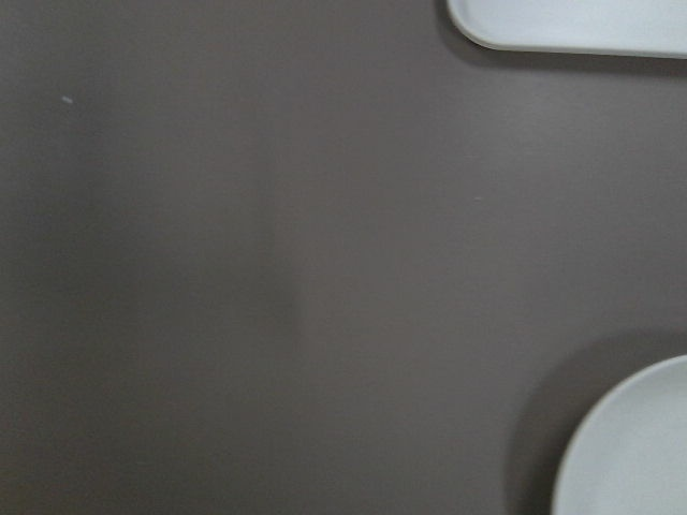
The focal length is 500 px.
Measured in 3D, the distance from the surface at (131, 465) to the surface at (456, 216) is 246 millimetres.
The surface at (373, 313) sits 304 millimetres from the camera.
distance from the surface at (373, 313) to the surface at (249, 346) is roughly 77 millimetres
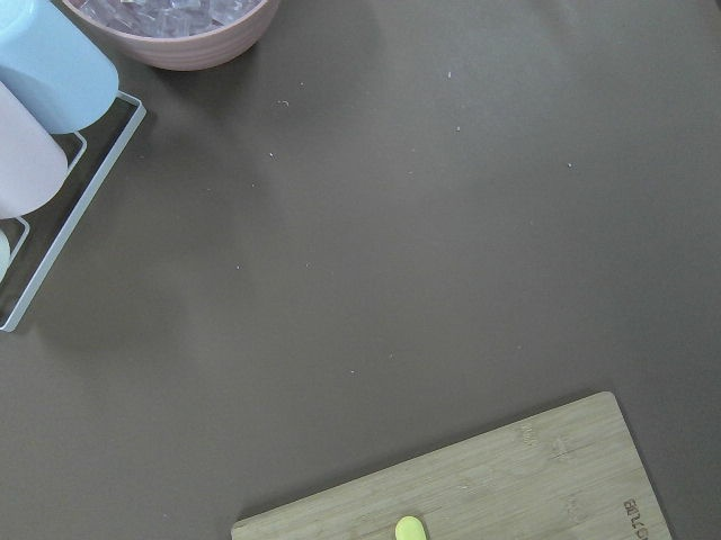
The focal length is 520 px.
Measured in 3D, the distance from the surface at (469, 71) to the surface at (281, 332) is 320 millimetres.
The surface at (469, 71) sits 528 millimetres from the camera.
distance from the surface at (549, 234) to the surface at (234, 498) is roughly 358 millimetres
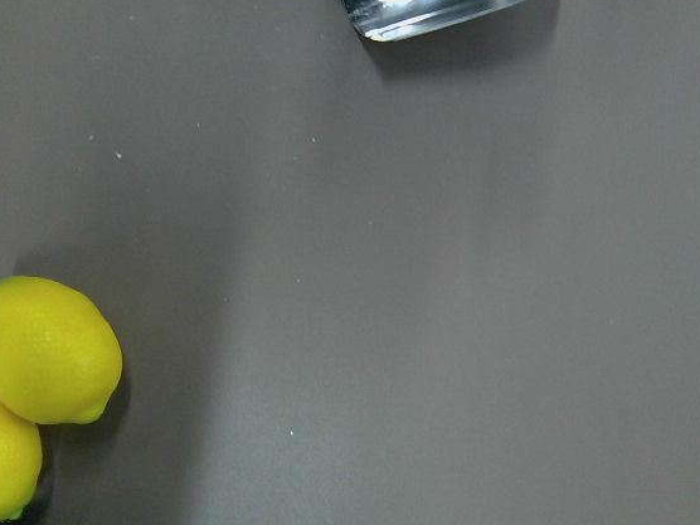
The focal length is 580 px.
Measured in 3D, the distance from the surface at (544, 480) to the surface at (135, 66) is 365 millimetres.
The surface at (5, 186) sits 356 millimetres from the camera.
distance from the surface at (222, 477) to the surface at (667, 190) is roughly 336 millimetres
